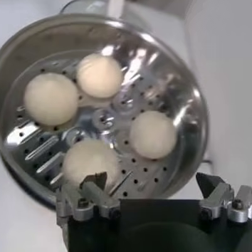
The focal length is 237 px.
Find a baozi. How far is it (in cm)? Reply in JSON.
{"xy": [153, 134], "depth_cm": 35.3}
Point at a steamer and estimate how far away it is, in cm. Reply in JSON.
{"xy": [190, 104], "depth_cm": 37.8}
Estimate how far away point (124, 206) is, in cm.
15.9
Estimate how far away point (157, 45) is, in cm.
40.0
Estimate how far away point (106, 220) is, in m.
0.14
